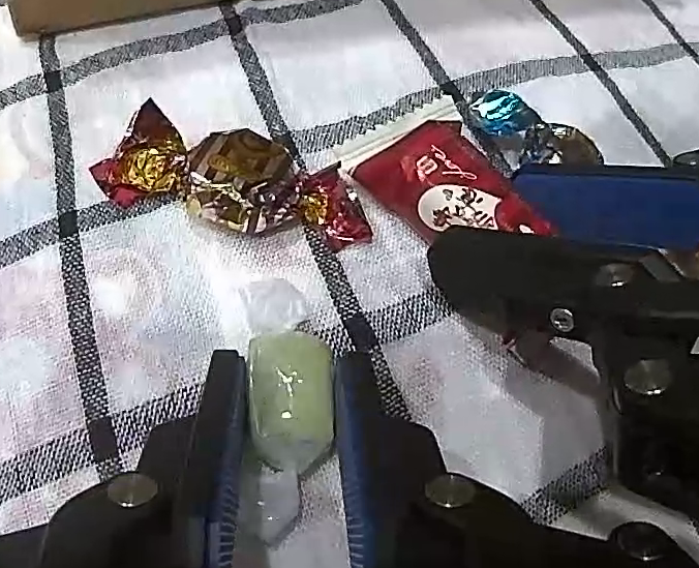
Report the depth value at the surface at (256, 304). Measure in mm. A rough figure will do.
The depth of the surface at (256, 304) is 139 millimeters.
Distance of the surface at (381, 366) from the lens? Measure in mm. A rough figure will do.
As far as I can tell, the surface at (381, 366) is 137 millimeters from the camera.
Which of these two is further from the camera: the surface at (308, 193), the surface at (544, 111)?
Of the surface at (308, 193) and the surface at (544, 111), the one sitting further away is the surface at (544, 111).
